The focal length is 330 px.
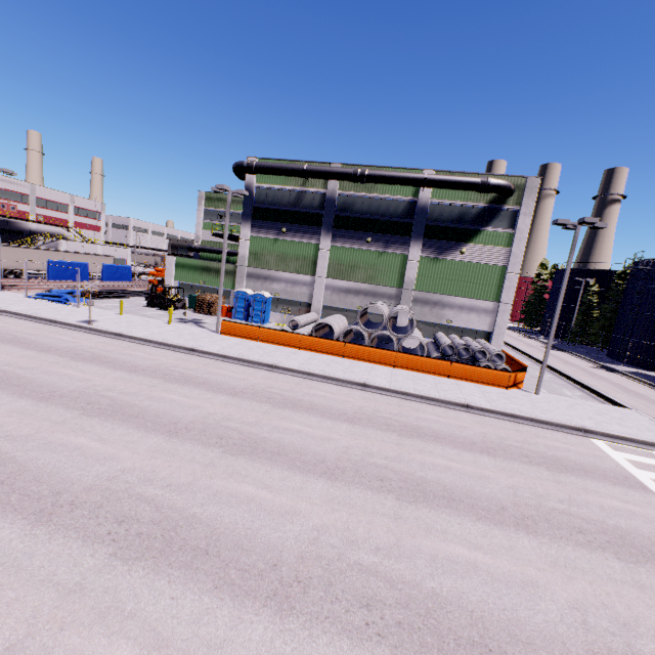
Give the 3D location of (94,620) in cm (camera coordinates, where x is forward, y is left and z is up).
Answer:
(480, 341, -429)

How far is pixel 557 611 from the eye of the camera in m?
5.97

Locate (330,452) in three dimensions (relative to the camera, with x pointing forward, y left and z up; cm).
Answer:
(1025, -8, -392)

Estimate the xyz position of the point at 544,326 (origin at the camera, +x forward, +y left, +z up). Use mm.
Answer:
(60000, -39844, 94)

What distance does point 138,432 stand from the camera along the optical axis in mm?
9883

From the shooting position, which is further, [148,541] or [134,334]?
[134,334]

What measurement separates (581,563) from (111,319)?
26856 millimetres

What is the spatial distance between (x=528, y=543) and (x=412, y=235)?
80.1 ft

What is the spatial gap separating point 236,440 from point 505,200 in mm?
27360

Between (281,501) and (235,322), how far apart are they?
16.6 m

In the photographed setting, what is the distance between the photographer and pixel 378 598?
18.9 ft

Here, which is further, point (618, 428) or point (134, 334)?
point (134, 334)

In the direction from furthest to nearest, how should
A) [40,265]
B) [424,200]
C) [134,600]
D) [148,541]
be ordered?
[40,265], [424,200], [148,541], [134,600]

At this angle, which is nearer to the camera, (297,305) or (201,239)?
(297,305)

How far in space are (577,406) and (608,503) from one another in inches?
393

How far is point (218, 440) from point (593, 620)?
9.30m

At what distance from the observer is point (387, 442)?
450 inches

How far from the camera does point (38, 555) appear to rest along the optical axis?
566cm

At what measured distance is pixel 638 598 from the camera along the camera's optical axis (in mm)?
6504

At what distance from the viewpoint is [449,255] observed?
1097 inches

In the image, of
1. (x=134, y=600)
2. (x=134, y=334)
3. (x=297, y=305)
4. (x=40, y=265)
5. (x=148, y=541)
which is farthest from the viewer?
(x=40, y=265)

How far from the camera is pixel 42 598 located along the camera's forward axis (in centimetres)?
500

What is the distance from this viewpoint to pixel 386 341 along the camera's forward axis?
29.9 metres
